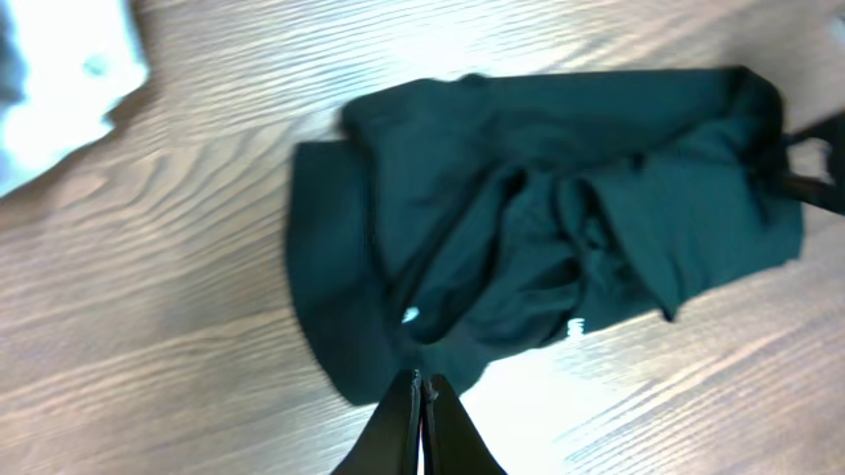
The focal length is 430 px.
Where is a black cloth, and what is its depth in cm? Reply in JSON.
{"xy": [530, 205], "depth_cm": 29.5}
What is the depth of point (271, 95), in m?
0.293
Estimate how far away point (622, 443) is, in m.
0.369
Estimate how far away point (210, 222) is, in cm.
29.7
